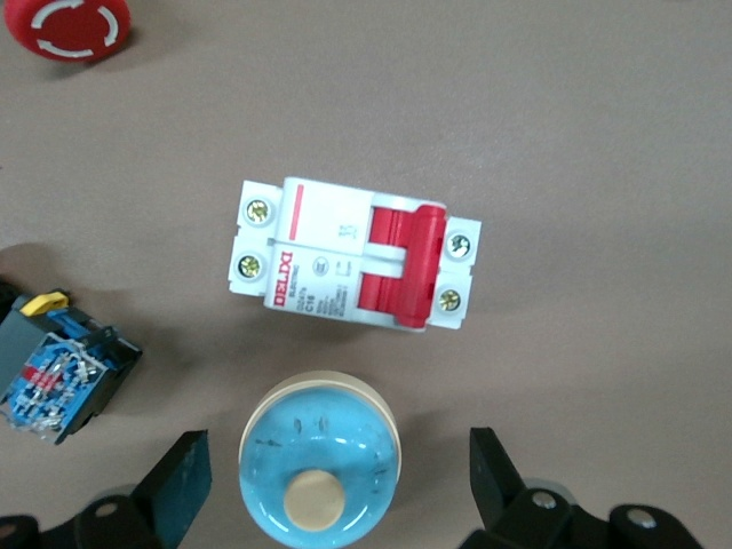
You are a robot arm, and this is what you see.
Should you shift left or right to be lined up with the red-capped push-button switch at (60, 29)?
left
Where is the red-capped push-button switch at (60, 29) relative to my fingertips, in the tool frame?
3.8 inches to the left, 5.8 inches up and 0.3 inches forward
